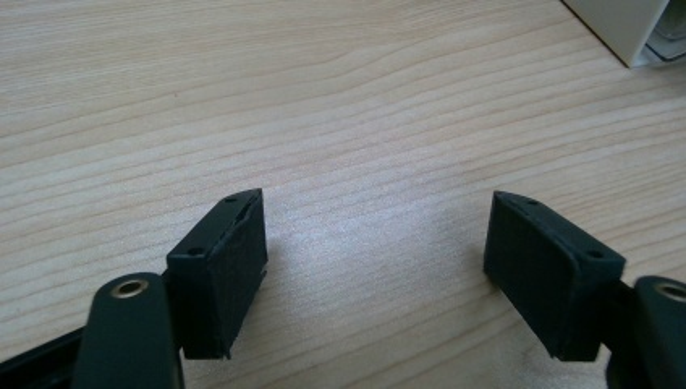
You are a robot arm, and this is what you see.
Of the spot at pixel 487,307 and the spot at pixel 253,153, nearest the camera position is the spot at pixel 487,307.
Of the spot at pixel 183,167 and the spot at pixel 33,328, nearest the camera position is the spot at pixel 33,328.
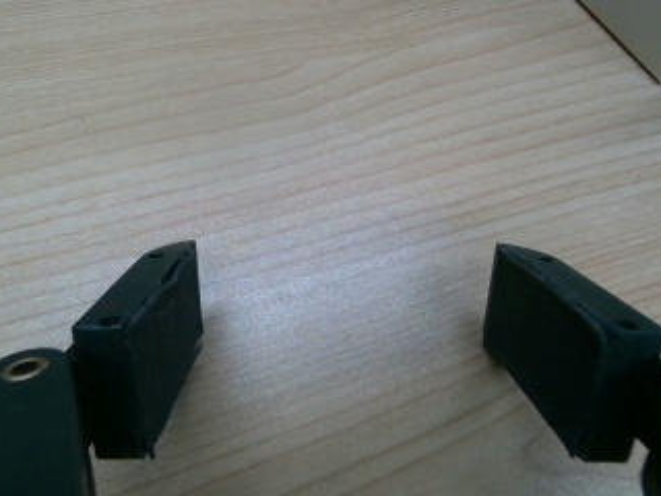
Of the spot at pixel 653,104 and the spot at pixel 127,205, nearest the camera position is the spot at pixel 127,205.
Of the spot at pixel 186,34 and the spot at pixel 209,282, nearest the camera position is the spot at pixel 209,282.
